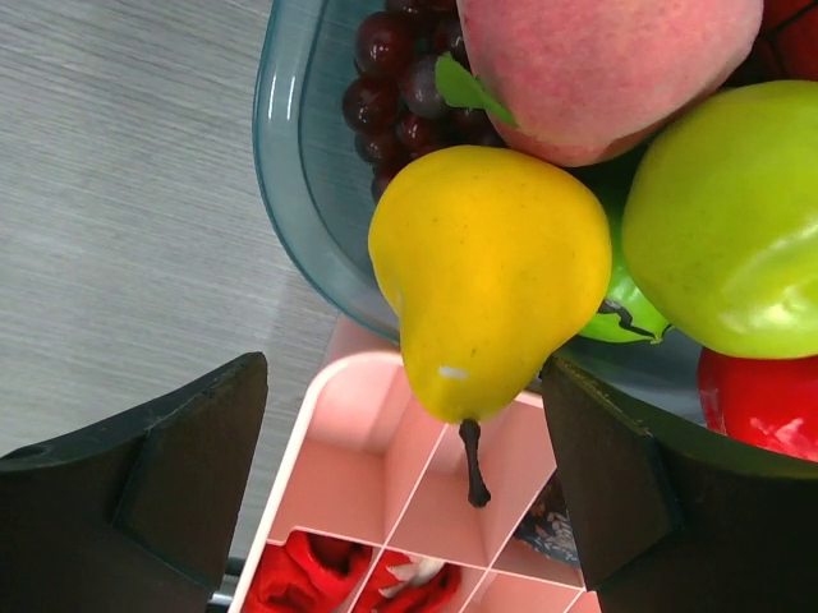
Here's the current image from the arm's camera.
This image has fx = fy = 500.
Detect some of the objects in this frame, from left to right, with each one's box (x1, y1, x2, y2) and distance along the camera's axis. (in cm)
pink plastic organizer box: [230, 318, 599, 613]; 29.9 cm
red fabric item: [244, 531, 372, 613]; 25.7 cm
clear blue plastic bowl: [253, 0, 702, 421]; 17.2 cm
red grape bunch: [341, 0, 504, 203]; 17.7 cm
red fruit: [341, 75, 399, 134]; 17.4 cm
red fruit: [354, 11, 414, 78]; 16.1 cm
red fruit: [355, 129, 406, 165]; 19.0 cm
yellow pear: [368, 146, 612, 448]; 12.7 cm
red fruit: [371, 162, 405, 204]; 19.6 cm
red fruit: [395, 112, 440, 152]; 18.1 cm
red fruit: [400, 54, 450, 119]; 16.5 cm
red fruit: [431, 15, 468, 66]; 16.5 cm
green apple: [567, 146, 670, 344]; 18.8 cm
green apple: [622, 80, 818, 359]; 11.7 cm
red fruit: [698, 349, 818, 461]; 15.5 cm

